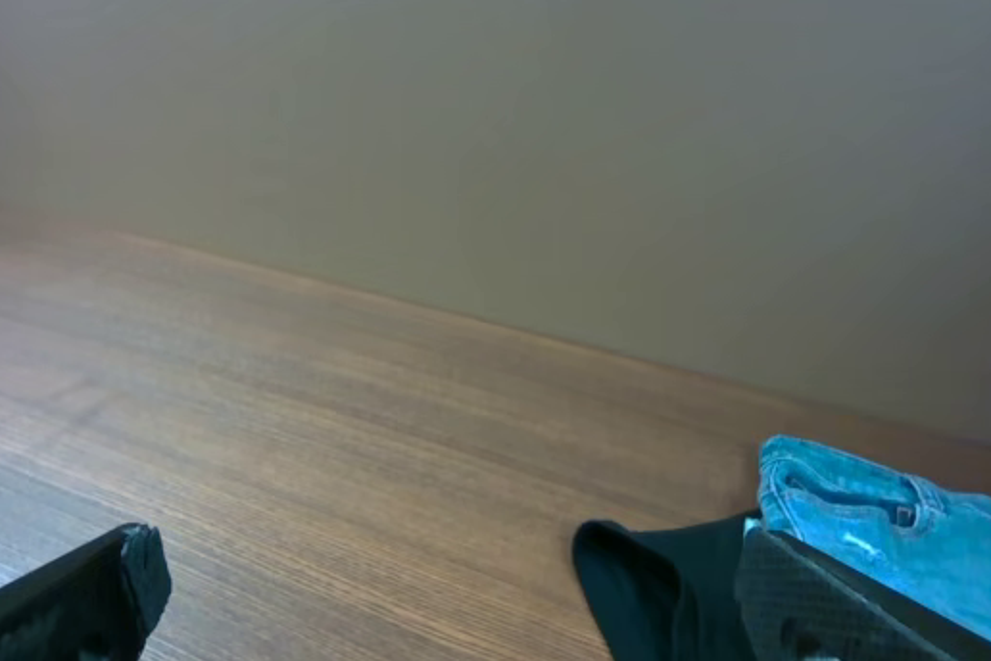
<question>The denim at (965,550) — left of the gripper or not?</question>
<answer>Nope.</answer>
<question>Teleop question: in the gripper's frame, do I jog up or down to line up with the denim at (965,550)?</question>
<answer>down</answer>
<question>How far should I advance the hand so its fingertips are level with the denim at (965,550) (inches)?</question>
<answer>7.8</answer>
